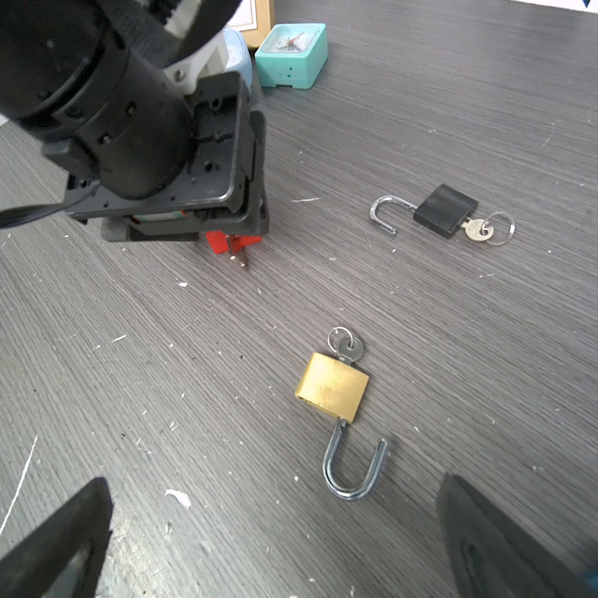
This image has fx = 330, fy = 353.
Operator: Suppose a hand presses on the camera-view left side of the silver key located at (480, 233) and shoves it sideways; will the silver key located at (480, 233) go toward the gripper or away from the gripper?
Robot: Away from the gripper.
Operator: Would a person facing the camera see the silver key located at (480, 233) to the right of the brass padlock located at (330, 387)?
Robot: No.
